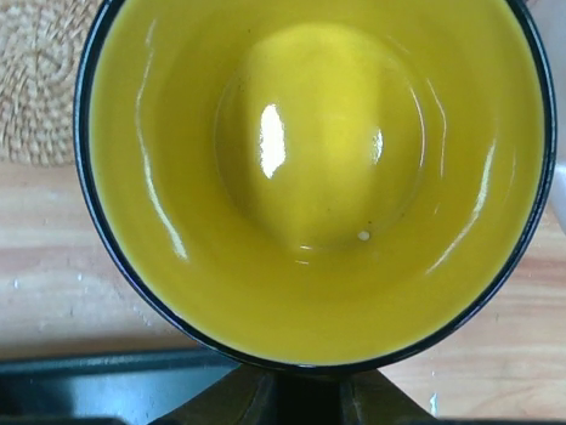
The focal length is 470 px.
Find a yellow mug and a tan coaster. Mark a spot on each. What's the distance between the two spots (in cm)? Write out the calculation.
Yellow mug: pixel (317, 169), depth ≈ 12.8 cm
Tan coaster: pixel (15, 39), depth ≈ 20.9 cm
Gap across the image ≈ 15.9 cm
Depth gap = 20.9 − 12.8 = 8.1 cm
Distance = √(gap across the image² + depth gap²) = √(15.9² + 8.1²) = 17.8 cm
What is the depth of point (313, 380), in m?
0.107
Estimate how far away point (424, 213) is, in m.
0.120
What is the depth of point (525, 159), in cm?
9.2
